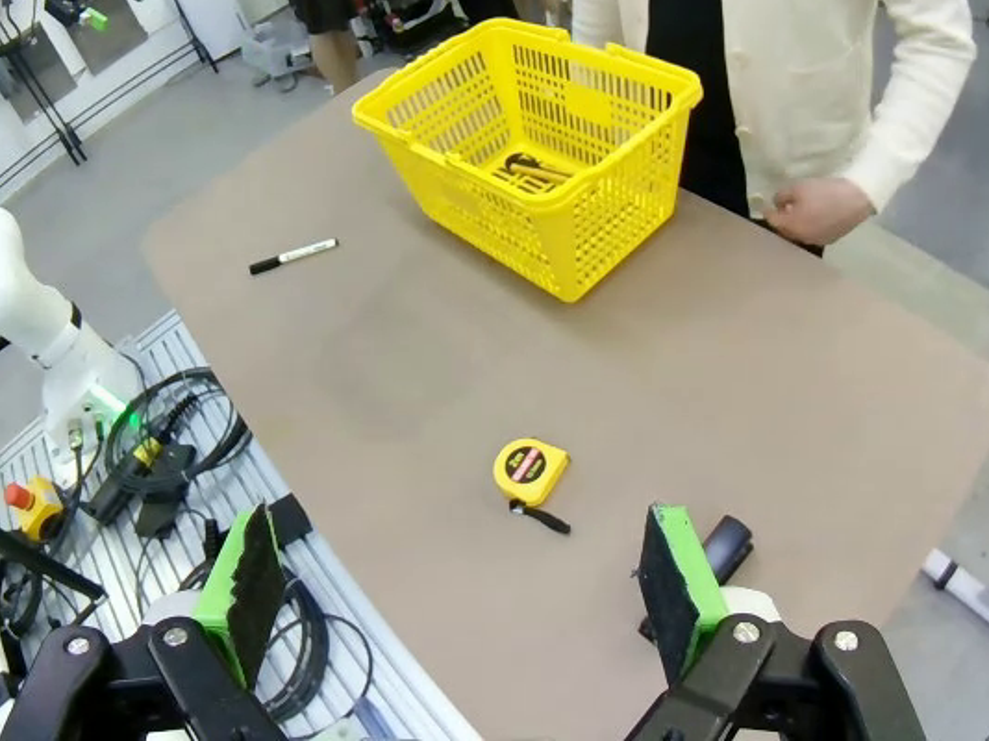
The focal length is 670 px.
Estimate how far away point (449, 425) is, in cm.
68.5
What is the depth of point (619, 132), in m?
0.78
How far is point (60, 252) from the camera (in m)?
3.03
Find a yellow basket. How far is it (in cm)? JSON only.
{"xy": [536, 143], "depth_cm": 92.9}
